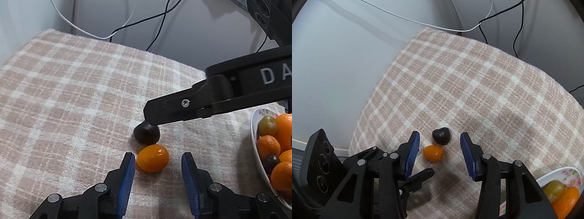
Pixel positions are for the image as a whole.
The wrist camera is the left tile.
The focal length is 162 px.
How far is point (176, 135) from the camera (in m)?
0.178
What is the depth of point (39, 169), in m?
0.101
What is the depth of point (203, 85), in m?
0.078
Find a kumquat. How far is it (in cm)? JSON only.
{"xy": [153, 158], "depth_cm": 13.2}
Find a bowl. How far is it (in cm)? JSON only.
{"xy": [258, 159], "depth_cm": 15.1}
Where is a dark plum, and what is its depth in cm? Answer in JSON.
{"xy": [147, 134], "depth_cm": 14.8}
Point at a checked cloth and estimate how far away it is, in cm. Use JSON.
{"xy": [61, 103], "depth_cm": 14.9}
